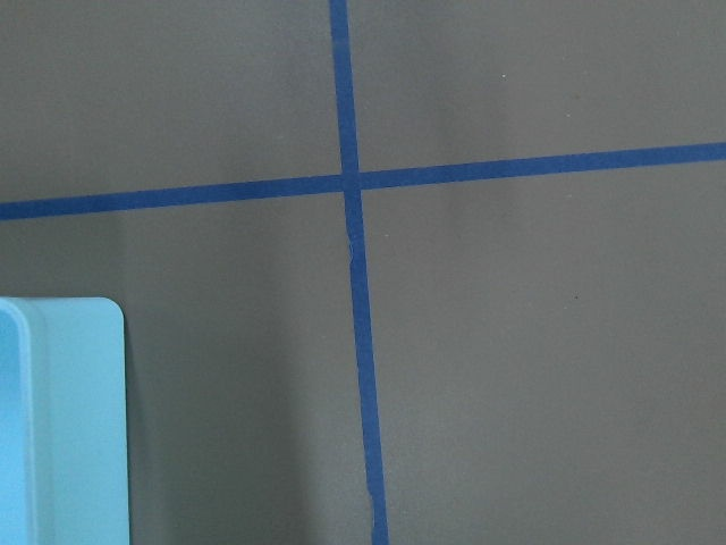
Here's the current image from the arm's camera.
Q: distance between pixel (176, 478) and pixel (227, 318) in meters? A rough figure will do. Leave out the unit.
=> 0.10
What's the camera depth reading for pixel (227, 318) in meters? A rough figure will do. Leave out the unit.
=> 0.31
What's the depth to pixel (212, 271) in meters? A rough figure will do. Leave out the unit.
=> 0.31
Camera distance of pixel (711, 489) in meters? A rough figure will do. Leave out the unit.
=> 0.32
